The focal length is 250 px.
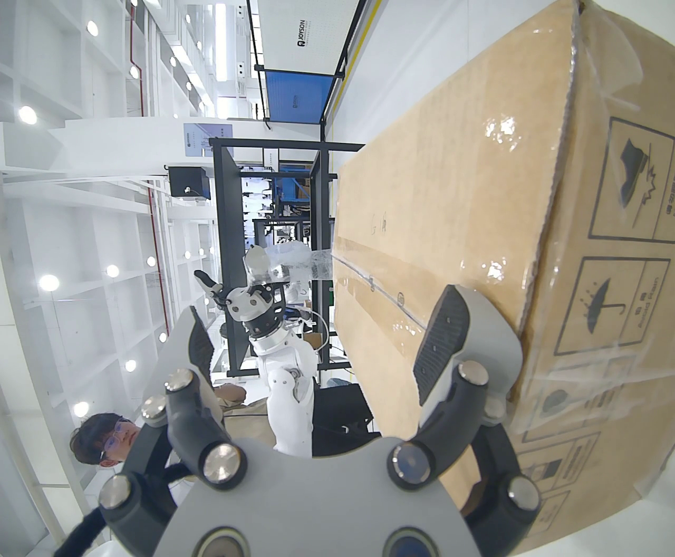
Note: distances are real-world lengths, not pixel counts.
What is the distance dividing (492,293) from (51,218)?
4449 mm

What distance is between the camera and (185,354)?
0.285 ft

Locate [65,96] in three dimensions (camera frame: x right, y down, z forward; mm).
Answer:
(-3245, -2224, 2738)

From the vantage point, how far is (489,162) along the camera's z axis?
0.088 m

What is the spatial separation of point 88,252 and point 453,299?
4.729 m

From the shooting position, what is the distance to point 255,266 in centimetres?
40.2

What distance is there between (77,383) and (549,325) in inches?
181.45

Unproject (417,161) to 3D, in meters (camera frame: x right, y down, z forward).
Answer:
(0.048, -0.064, 0.139)

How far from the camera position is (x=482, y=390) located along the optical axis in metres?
0.069

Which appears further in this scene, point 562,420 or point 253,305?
point 253,305

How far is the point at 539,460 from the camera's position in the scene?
98mm

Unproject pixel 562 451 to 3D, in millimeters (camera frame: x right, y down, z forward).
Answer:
(97, 73, 98)

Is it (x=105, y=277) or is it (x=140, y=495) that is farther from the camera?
(x=105, y=277)

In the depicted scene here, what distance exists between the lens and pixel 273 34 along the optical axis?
7.213ft

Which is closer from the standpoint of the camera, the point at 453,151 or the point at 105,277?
the point at 453,151

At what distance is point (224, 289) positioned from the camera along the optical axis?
17.79 inches

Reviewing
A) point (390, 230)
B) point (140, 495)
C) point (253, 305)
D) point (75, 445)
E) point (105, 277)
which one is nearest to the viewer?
point (140, 495)

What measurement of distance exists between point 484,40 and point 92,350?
495.4cm

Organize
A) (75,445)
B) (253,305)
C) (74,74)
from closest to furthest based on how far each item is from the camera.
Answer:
(253,305), (75,445), (74,74)

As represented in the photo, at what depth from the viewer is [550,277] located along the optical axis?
0.074 meters

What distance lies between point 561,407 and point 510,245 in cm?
6.5

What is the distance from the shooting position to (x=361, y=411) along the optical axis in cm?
108.9
